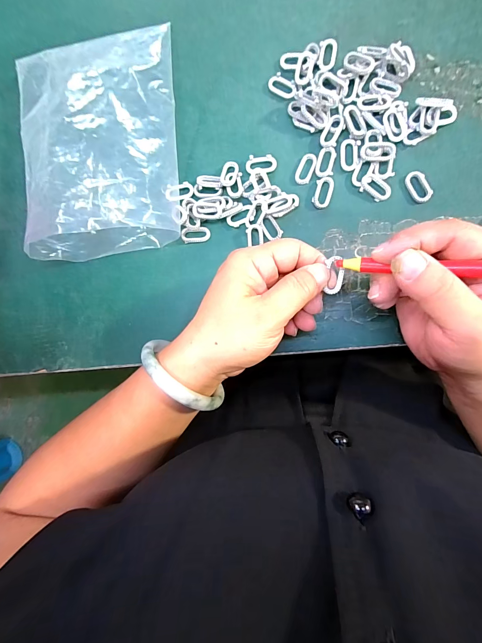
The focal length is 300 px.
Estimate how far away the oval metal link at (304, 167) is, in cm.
24.4
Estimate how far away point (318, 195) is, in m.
0.24
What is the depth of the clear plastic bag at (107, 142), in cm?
25.1
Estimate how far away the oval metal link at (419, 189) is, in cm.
23.1
